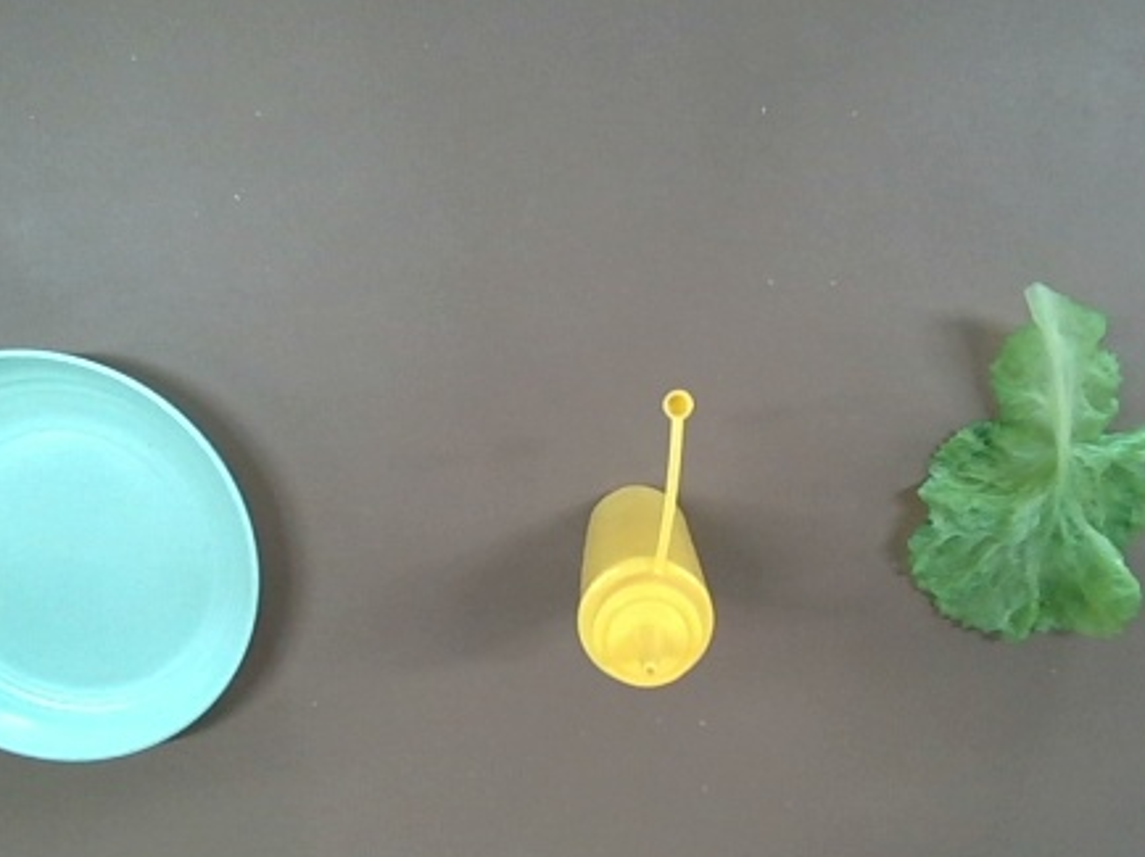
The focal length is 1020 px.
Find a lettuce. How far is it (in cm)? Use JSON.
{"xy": [1032, 494], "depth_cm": 46.7}
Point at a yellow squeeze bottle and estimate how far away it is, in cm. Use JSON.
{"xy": [647, 610], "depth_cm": 34.4}
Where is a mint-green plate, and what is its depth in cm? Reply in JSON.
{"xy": [48, 544], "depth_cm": 49.1}
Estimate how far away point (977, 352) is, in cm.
47.2
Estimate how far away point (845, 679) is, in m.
0.511
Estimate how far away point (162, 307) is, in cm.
46.9
